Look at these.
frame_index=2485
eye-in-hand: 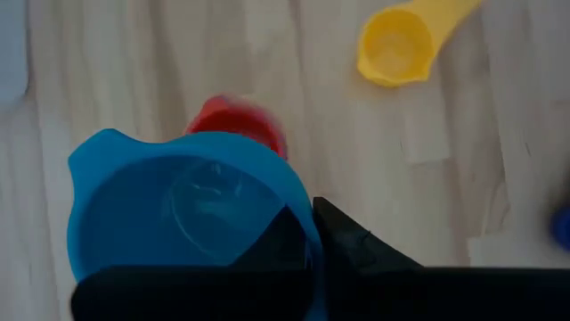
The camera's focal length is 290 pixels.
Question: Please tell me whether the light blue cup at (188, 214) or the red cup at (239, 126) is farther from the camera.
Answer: The red cup sits farther back.

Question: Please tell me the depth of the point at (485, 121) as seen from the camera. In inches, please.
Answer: I'd say 10.9 inches.

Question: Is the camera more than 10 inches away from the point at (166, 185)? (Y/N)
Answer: N

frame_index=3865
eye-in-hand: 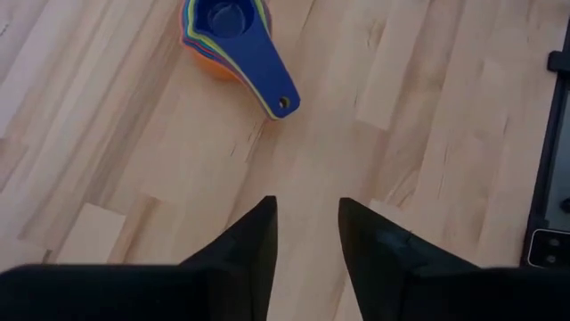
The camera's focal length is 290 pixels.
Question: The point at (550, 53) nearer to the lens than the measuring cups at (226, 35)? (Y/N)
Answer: N

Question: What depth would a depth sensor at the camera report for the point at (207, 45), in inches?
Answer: Roughly 9.8 inches from the viewpoint.

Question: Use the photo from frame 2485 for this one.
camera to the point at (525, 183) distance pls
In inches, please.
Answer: It's about 10.9 inches away.

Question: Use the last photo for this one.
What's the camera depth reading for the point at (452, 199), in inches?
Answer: 13.2 inches, roughly.

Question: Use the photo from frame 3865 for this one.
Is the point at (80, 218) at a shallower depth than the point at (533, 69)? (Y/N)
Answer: Y

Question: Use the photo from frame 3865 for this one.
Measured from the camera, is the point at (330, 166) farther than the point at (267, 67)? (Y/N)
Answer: Y

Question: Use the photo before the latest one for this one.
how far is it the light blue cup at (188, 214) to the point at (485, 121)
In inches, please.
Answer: I'd say 11.3 inches.

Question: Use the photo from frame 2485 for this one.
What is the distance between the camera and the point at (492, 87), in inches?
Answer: Somewhere near 10.9 inches.

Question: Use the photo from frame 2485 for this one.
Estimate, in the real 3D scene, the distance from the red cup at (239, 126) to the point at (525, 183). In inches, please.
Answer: I'd say 10.9 inches.

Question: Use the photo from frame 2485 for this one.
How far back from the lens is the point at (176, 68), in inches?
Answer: It's about 10.7 inches away.

